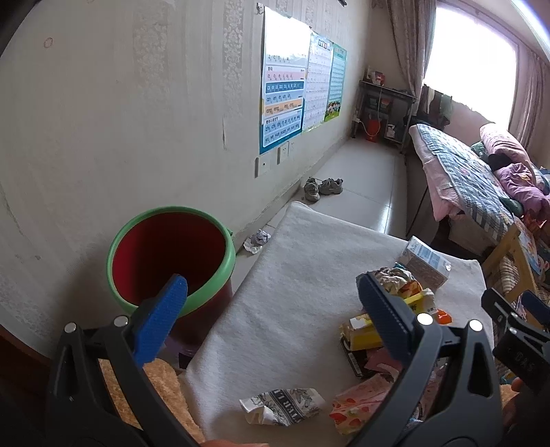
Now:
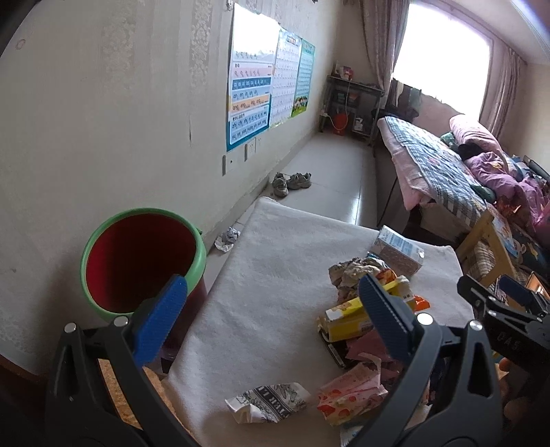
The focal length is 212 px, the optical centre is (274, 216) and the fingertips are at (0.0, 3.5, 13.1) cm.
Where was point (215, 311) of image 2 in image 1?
[240, 312]
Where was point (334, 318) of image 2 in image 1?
[358, 327]
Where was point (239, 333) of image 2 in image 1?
[262, 336]
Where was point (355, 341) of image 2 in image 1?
[376, 351]
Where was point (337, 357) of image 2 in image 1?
[356, 366]
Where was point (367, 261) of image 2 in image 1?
[394, 272]
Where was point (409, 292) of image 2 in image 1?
[433, 305]
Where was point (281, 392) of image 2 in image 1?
[296, 397]
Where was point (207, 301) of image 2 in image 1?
[233, 302]
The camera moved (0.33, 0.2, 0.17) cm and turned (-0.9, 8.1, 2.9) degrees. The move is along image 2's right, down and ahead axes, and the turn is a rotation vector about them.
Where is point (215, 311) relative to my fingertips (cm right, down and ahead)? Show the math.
Same point in image 1: (240, 312)
Lens distortion: too large to triangulate
Depth ≈ 26.8 cm
Right of the camera ≈ -8.3 cm
Down from the camera ≈ 13.3 cm
Offset = (right, down, depth) − fingertips = (-8.3, 13.3, 26.8) − (0.0, 3.5, 13.1) = (-8.3, 9.8, 13.7) cm
Between the fingers? no
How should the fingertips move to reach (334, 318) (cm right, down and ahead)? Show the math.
Same point in image 1: (358, 327)
Lens distortion: too large to triangulate
Depth ≈ 20.9 cm
Right of the camera ≈ 6.8 cm
Down from the camera ≈ 11.4 cm
Offset = (right, down, depth) − fingertips = (6.8, 11.4, 20.9) − (0.0, 3.5, 13.1) = (6.8, 7.9, 7.8) cm
Between the fingers? no
